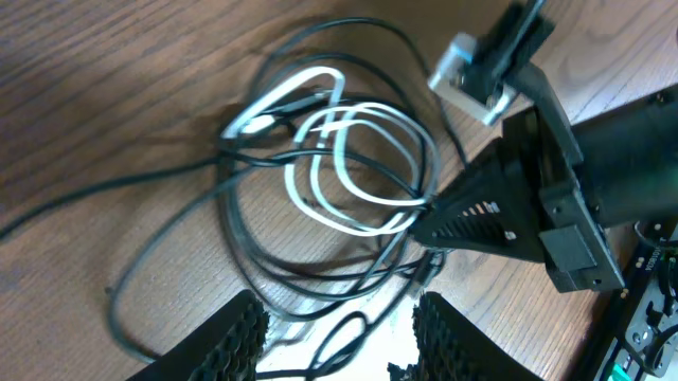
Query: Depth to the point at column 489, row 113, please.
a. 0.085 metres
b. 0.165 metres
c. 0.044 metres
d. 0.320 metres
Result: b
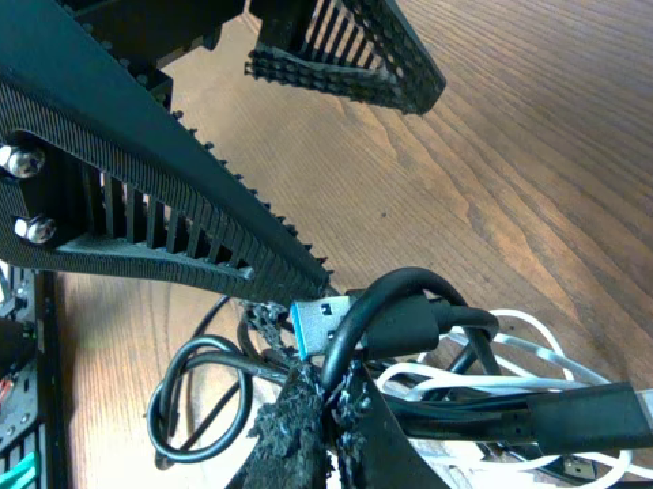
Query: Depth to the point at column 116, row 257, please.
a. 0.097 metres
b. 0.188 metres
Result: a
